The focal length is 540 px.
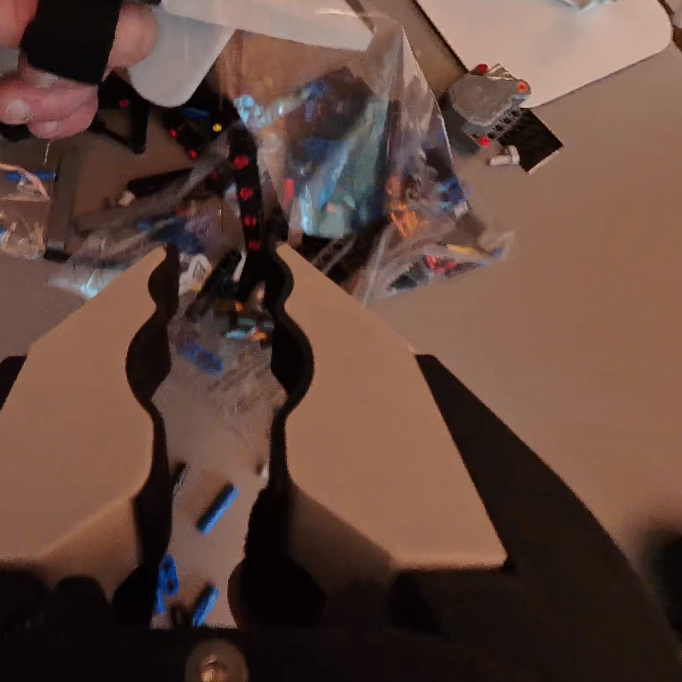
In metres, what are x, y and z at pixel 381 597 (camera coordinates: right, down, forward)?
(0.003, 0.028, 0.064)

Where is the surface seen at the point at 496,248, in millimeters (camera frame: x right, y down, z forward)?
(77, -51, 309)

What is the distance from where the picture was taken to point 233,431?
246mm

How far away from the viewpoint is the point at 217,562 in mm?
231

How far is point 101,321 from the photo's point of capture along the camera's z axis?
94 mm

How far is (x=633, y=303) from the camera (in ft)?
1.12

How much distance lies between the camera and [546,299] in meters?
0.32

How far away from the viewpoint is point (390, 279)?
0.909 ft

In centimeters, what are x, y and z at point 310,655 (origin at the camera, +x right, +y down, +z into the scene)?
(-0.4, 2.9, 5.4)

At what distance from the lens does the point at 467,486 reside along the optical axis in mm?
79

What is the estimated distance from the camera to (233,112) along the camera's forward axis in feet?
0.63

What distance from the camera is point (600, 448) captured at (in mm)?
311
